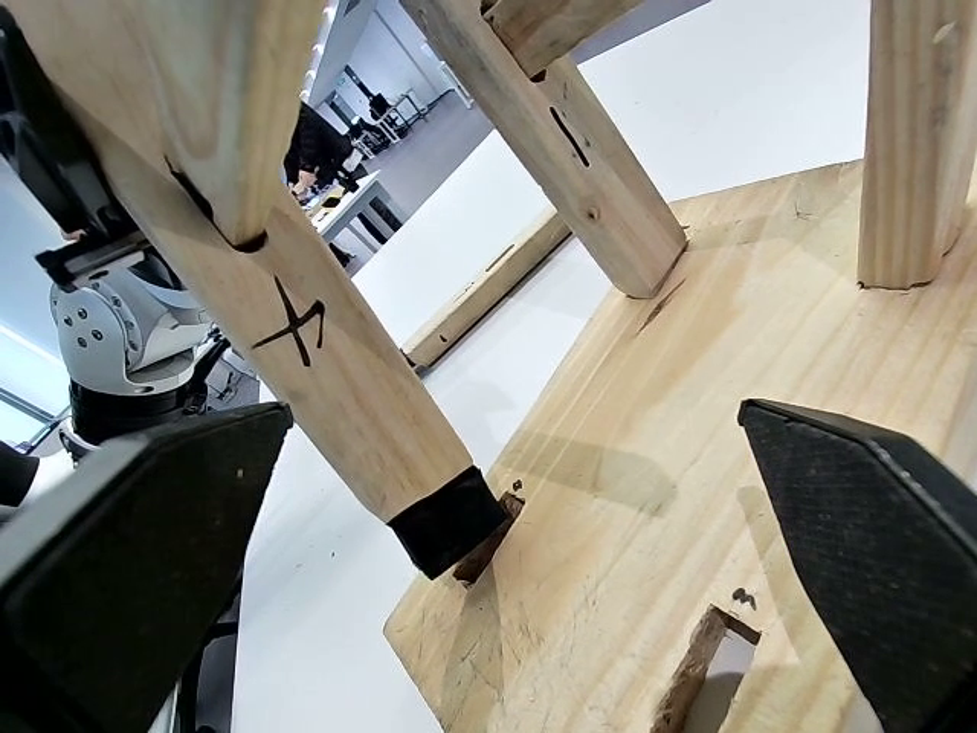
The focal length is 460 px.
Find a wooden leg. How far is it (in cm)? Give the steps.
Position in the image: (551, 118)
Endpoints: (518, 156), (596, 98)
Apparent size = sqrt((596 - 518)^2 + (156 - 98)^2) = 97 px
Real size: about 3.9 cm
Distance = focal length * real size / apparent size = 460 * 3.9 / 97 = 18.5 cm
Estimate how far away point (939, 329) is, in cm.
11.6
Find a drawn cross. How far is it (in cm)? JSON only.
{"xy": [316, 312], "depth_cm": 13.5}
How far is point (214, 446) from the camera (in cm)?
7.3
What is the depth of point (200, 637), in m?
0.069
